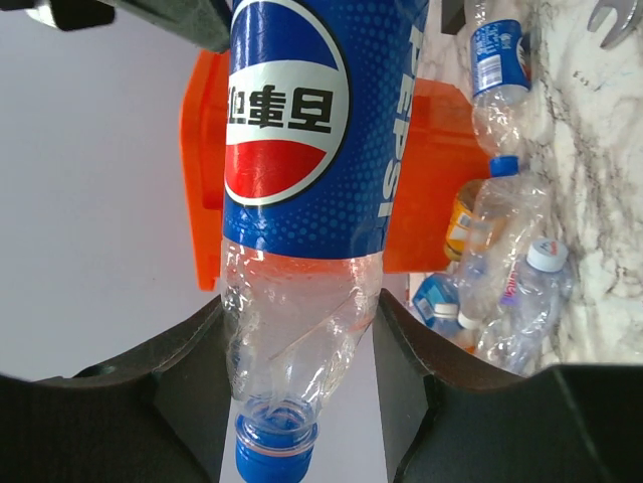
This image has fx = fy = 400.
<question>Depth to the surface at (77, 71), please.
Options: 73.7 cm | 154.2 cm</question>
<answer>73.7 cm</answer>
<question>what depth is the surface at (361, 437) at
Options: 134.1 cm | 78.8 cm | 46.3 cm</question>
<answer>78.8 cm</answer>
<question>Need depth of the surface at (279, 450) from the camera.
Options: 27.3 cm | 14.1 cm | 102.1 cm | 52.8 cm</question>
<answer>14.1 cm</answer>
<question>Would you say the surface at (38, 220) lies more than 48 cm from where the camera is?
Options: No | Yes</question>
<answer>Yes</answer>
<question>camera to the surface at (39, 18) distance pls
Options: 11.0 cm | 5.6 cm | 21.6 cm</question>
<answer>21.6 cm</answer>
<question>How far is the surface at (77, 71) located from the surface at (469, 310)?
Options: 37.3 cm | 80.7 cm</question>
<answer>80.7 cm</answer>
